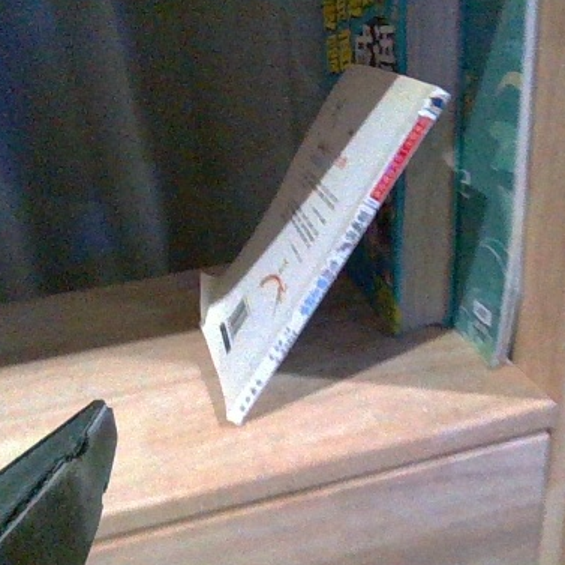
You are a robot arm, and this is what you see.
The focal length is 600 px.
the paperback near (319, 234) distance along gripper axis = 22cm
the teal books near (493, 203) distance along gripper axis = 24cm
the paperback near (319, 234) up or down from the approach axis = down
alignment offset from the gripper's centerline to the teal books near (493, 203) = 10cm to the right and 5cm down
